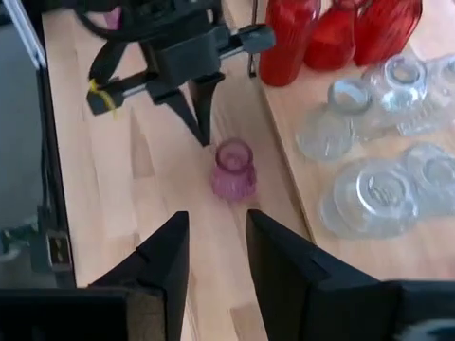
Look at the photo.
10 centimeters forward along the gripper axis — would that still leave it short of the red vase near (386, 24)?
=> Yes.
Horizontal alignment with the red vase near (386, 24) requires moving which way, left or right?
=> right
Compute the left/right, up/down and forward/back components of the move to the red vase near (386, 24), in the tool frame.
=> Right: 21.2 centimeters, then up: 9.0 centimeters, then forward: 28.6 centimeters.
